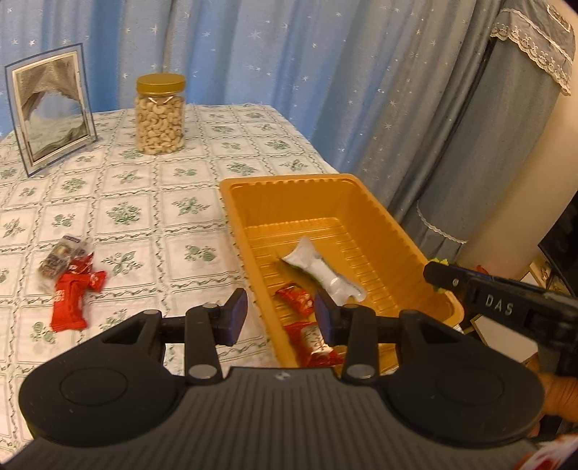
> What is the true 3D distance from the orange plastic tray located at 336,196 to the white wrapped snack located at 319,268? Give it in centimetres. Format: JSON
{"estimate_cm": 14.4}
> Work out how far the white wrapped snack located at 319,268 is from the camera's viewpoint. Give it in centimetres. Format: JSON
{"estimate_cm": 30.8}
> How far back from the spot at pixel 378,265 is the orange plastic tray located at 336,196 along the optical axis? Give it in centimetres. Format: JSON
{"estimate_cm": 5.4}
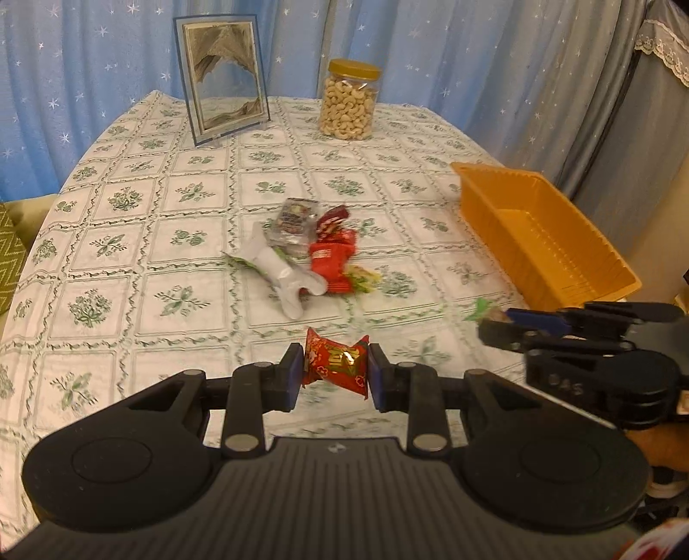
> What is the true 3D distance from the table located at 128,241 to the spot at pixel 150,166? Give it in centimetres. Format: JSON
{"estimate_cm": 16.5}
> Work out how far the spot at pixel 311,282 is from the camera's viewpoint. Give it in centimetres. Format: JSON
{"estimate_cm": 27.2}
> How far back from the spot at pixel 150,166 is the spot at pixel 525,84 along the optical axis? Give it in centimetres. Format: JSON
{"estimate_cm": 38.2}
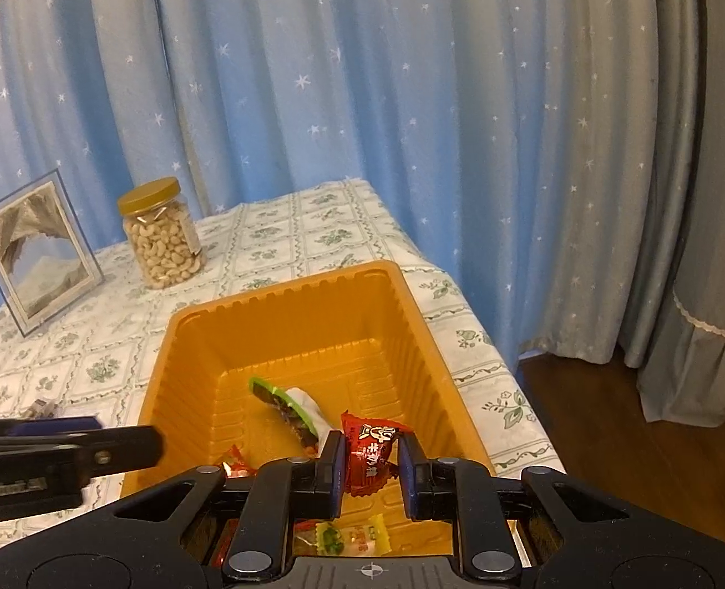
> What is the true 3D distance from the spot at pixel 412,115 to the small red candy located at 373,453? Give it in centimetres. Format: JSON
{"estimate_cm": 85.1}
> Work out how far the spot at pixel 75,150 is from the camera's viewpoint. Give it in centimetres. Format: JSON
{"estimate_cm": 70.3}
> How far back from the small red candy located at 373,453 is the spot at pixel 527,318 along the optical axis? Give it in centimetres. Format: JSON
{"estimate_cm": 111.3}
